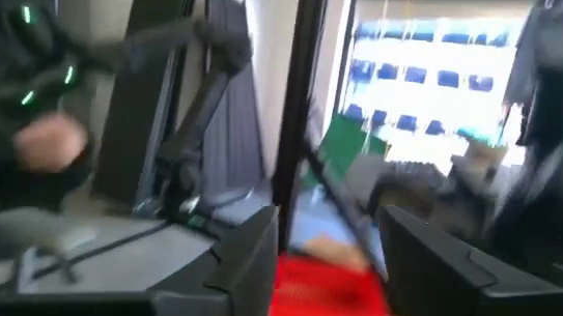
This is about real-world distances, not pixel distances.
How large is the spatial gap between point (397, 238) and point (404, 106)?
325.7 centimetres

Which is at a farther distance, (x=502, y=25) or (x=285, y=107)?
(x=502, y=25)

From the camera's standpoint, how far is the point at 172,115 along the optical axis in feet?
8.835

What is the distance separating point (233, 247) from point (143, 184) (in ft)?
9.576

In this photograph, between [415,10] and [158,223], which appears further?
[415,10]

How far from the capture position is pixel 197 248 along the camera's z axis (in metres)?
2.308

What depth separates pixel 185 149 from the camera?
63.6cm

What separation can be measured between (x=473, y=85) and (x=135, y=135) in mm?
2840

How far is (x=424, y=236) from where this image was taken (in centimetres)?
7.8

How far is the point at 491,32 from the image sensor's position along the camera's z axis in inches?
104.43

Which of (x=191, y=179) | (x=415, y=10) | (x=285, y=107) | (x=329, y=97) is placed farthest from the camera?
(x=329, y=97)

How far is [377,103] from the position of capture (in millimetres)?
3231

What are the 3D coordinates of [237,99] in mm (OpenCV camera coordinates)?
(-386, -521, 3061)

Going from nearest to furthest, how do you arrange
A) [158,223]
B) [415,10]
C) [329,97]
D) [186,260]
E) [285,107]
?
1. [285,107]
2. [186,260]
3. [158,223]
4. [415,10]
5. [329,97]

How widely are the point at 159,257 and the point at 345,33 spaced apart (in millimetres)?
2568

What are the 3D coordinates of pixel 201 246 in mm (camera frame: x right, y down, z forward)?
(-542, 602, 2328)

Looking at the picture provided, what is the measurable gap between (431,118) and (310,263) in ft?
9.348

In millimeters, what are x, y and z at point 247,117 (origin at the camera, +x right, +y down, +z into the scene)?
(-321, -386, 3253)

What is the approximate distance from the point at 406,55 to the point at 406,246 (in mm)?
3322

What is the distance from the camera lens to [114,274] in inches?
74.64

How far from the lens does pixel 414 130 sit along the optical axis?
10.128 feet

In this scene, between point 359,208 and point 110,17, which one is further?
point 110,17

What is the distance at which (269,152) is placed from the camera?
3.732 meters
